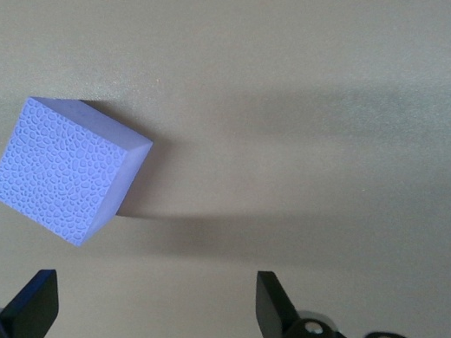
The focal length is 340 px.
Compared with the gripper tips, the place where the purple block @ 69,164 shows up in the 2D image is higher.
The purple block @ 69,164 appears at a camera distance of 17.1 centimetres.
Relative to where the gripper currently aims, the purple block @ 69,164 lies 4.5 centimetres left and 6.1 centimetres up.
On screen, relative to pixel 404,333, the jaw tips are higher.
